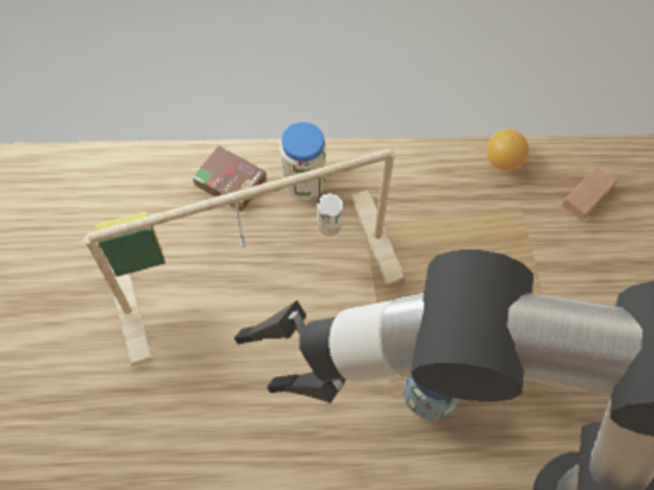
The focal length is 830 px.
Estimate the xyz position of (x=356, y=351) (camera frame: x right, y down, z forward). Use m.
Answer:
(0.025, 0.091, 0.713)

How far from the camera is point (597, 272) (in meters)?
1.266

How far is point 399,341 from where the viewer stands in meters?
0.684

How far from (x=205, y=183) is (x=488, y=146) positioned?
448 millimetres

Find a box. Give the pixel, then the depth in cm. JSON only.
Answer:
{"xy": [227, 175], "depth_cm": 130.1}

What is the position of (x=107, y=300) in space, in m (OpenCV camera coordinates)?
(-0.321, 0.082, 1.234)

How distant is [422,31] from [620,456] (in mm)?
1713

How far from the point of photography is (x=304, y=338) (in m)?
0.762

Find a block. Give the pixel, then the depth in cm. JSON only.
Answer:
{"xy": [588, 194], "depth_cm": 130.0}

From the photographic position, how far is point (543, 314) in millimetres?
635

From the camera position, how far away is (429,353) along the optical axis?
638mm

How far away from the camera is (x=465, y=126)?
2.166m

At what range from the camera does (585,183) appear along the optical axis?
1.308m

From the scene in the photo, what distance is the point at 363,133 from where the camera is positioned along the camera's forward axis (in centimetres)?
215.1

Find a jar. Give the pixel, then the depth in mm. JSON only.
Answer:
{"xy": [302, 156], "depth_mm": 1202}

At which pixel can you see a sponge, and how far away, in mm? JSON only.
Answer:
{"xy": [131, 248], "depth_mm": 1062}
